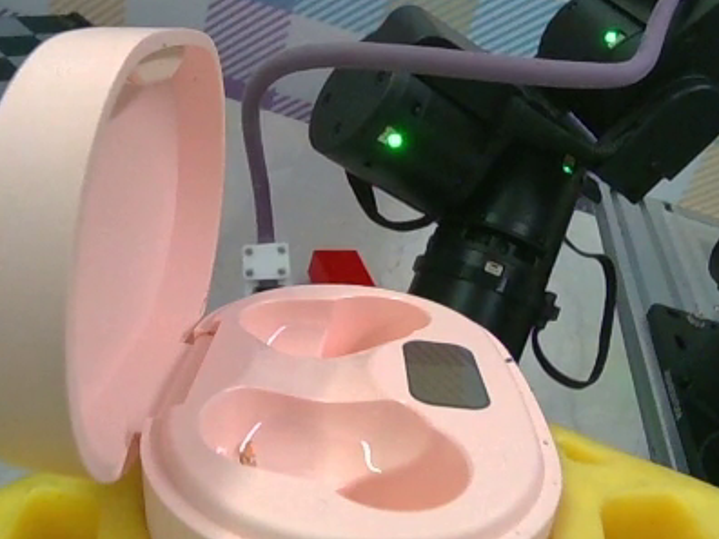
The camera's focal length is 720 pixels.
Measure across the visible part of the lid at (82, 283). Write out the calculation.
True size ≈ 3.9 cm
Endpoints: (56, 470), (119, 28)
Size in pixels = √((119 - 56)² + (470 - 28)²) = 446 px
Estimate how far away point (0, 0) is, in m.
0.777
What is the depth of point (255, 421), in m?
0.067
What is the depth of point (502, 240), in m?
0.303
